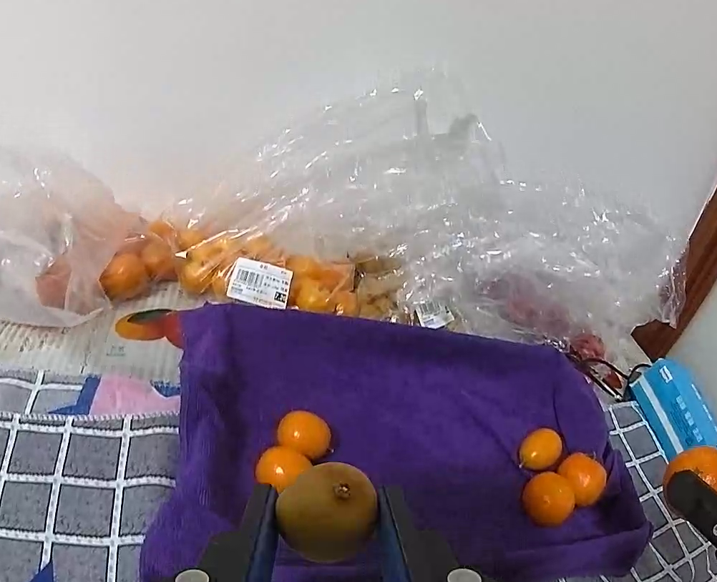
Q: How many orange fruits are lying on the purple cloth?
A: Five
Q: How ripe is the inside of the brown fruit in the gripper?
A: I can't tell how ripe it is inside from a photo.
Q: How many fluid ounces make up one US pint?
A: 16 fluid ounces
Q: Are the camera and the spot at pixel [525, 94] less than 100 centimeters apart?
A: yes
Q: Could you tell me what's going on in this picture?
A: A gripper is holding a brown, kiwi-like fruit above a purple cloth with some small orange fruits lying on it. Behind the cloth, clear plastic bags of fruit sit against a pale wall. A grey checked fabric covers the surface underneath.
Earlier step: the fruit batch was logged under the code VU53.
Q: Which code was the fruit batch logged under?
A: VU53
